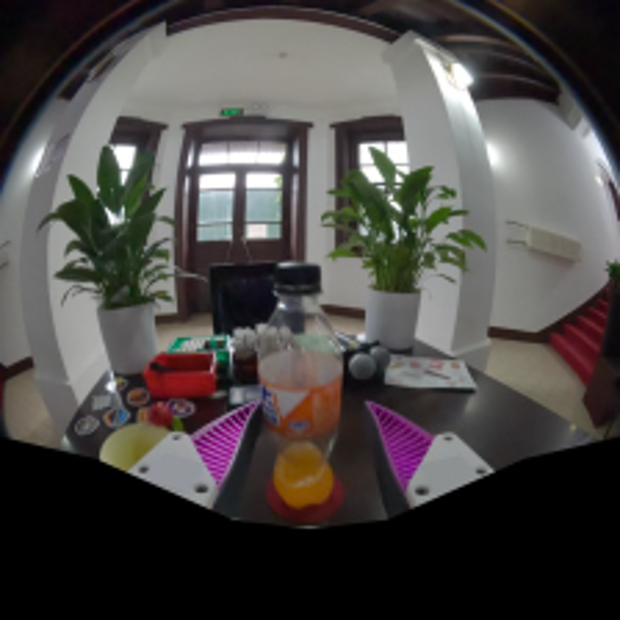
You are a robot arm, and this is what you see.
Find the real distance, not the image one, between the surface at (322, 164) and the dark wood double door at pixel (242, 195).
1.3 meters

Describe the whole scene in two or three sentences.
A dark table in a white-walled room holds a bottle with an orange drink, a small orange item on a red base, a red container, round stickers and other small items. Two leafy green plants in white pots stand on either side, and the purple fingers of a gripper reach in from the front. Behind the table are a wooden door with glass panes and windows, and red stairs are on the right.

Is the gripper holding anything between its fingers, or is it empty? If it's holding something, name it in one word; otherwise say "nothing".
Nothing

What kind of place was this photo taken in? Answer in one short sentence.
It was taken indoors, in a room with white walls and a staircase.

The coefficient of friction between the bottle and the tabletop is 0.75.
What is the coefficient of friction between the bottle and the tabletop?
It is 0.75.

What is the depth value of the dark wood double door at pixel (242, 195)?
3.3 meters

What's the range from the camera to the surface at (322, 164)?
3.0 meters

